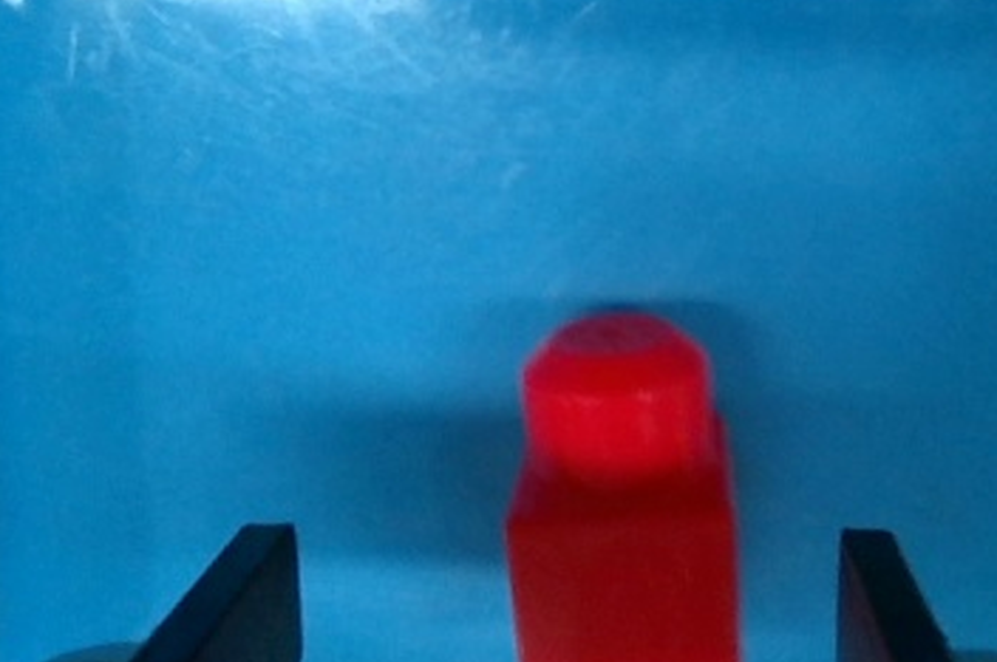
If the blue tray near (213, 69) were shoved to the left across the picture, would it head toward the edge or the middle?
a. the edge
b. the middle
a
Which half, top or bottom, does the blue tray near (213, 69) occupy after the frame is given a three-quarter turn anticlockwise?
a. top
b. bottom
a
